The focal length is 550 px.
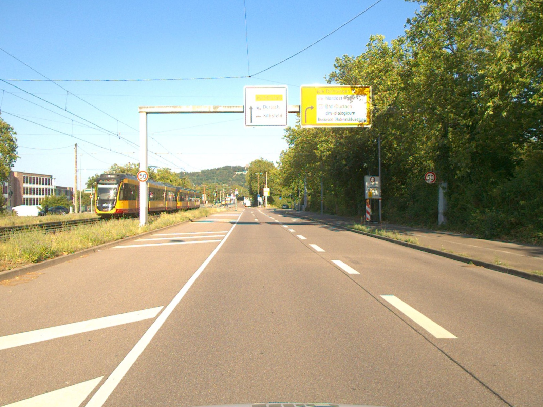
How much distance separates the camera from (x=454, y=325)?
698 centimetres

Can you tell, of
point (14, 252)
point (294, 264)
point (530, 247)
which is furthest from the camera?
point (530, 247)

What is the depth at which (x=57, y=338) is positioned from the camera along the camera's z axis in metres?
6.08

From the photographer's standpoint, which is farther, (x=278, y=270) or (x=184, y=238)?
(x=184, y=238)

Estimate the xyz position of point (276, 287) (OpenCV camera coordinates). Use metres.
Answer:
(0.09, 1.45, 9.92)

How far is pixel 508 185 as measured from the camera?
72.5 feet

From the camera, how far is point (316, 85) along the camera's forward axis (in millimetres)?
28321

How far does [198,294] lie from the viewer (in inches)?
356

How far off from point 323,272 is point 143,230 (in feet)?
45.5

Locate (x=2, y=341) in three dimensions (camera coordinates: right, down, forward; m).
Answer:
(-2.90, 1.42, 5.88)

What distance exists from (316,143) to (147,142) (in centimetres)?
2805

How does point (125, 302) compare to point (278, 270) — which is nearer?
point (125, 302)

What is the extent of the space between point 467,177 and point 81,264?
2169cm

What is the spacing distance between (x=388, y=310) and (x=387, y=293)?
1512 millimetres

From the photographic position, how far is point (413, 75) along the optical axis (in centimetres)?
2637

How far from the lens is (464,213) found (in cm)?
2546

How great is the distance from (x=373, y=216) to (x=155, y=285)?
100 feet

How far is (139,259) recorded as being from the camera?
47.1 ft

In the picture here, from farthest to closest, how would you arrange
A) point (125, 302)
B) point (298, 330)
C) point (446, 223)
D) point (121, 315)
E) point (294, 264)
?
point (446, 223) > point (294, 264) > point (125, 302) > point (121, 315) > point (298, 330)

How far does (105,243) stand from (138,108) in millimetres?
12769

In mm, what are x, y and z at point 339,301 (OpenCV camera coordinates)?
(1046, 1451, 8508)

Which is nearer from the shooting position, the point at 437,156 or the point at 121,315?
the point at 121,315

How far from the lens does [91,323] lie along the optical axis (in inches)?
267
